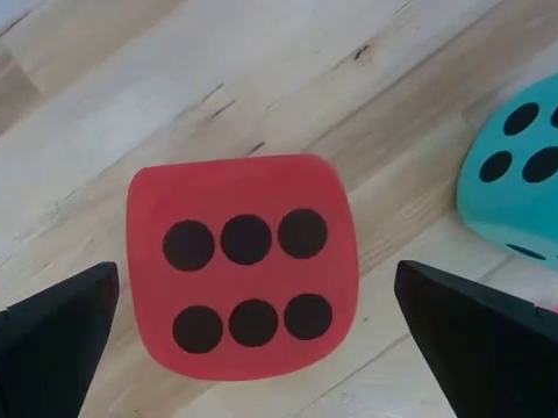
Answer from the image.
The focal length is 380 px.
- How far are you from the red die? Measure from the fingertips. Tell me briefly.
- approx 0.6 inches
